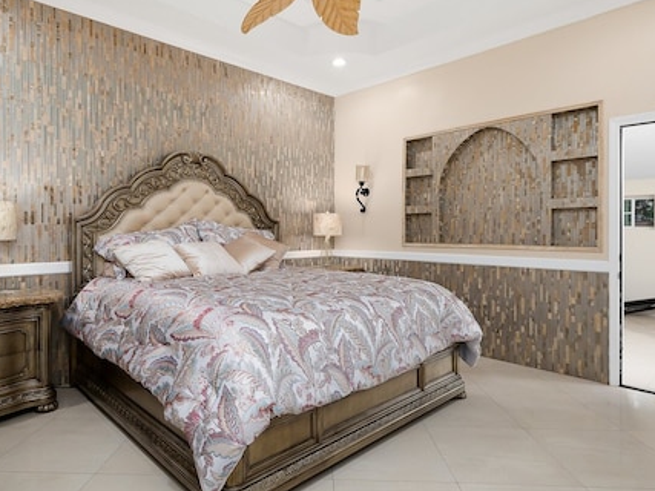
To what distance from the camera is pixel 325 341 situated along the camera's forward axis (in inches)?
81.8

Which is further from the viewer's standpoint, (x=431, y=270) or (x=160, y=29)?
(x=431, y=270)

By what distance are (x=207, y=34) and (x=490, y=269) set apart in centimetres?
334

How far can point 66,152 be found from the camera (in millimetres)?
3256

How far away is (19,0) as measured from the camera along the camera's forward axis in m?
3.02

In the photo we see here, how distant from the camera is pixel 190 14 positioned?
3.56m

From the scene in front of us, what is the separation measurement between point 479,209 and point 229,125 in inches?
102

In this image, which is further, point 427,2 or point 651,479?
point 427,2

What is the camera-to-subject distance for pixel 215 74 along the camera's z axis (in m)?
4.22

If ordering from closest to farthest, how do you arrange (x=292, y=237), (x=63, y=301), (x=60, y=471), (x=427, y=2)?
(x=60, y=471)
(x=63, y=301)
(x=427, y=2)
(x=292, y=237)

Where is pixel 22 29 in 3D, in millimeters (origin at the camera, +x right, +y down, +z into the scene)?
(-2204, -1552, 3034)

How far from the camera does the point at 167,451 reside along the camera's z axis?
2.08 metres

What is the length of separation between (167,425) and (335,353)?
90cm

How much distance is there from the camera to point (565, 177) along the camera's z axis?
382 centimetres

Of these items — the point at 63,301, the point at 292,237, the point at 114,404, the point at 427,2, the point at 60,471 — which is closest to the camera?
the point at 60,471

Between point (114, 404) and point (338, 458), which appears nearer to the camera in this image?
point (338, 458)

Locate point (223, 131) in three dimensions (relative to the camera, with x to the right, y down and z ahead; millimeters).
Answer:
(-1046, -1135, 4315)

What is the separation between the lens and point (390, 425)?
2.53m

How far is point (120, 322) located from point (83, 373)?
103 cm

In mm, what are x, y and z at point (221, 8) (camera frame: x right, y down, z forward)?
(-918, -2036, 3726)

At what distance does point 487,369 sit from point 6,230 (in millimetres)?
3759

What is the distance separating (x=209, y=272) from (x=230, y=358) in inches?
63.3

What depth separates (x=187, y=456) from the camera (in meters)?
1.96
